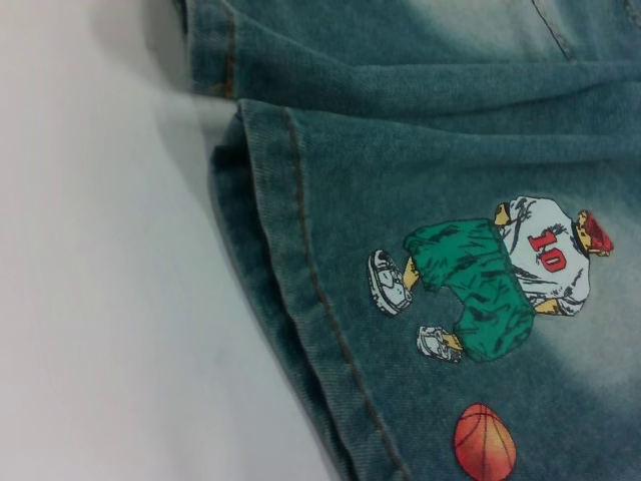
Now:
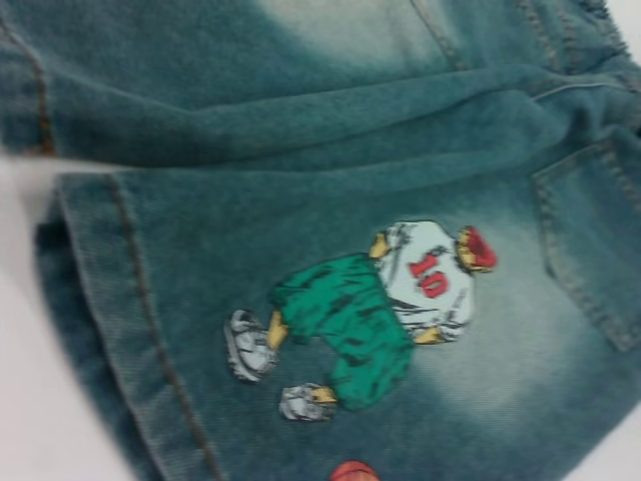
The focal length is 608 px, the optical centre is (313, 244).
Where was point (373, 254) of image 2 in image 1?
[496, 221]
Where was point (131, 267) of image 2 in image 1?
[296, 191]
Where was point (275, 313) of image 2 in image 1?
[410, 258]
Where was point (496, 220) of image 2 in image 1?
[611, 210]
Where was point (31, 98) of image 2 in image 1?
[223, 36]
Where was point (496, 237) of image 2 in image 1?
[611, 226]
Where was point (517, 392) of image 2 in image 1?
[632, 374]
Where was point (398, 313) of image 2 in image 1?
[519, 280]
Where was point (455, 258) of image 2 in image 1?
[572, 238]
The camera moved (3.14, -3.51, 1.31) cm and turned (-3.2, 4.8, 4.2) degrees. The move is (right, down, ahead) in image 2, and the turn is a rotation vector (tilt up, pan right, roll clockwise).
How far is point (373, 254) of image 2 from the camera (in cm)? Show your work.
In image 1: (496, 221)
Lens distortion: small
With the camera's turn undone = (496, 221) rotated by (3.2, -4.8, -4.2) degrees = (439, 176)
Shift in y = 176 − 254 = -78 px
Pixels from centre = 176 − 244 = -68 px
Depth = (focal length × move down − pixels from centre × move ahead) / shift = (608 × (-3.51) − (-68) × 1.31) / (-78) = (-2134.08 − (-89.08)) / (-78) = -2045 / (-78) = 26.2 cm
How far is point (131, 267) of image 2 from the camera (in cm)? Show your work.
In image 1: (296, 191)
Lens distortion: small
With the camera's turn undone = (296, 191) rotated by (3.2, -4.8, -4.2) degrees = (239, 159)
Shift in x = 239 − 131 = 108 px
Pixels from centre = 239 − 313 = -74 px
Depth = (focal length × move right − pixels from centre × move ahead) / shift = (608 × 3.14 − (-74) × 1.31) / 108 = (1909.12 − (-96.94)) / 108 = 2006.06 / 108 = 18.6 cm
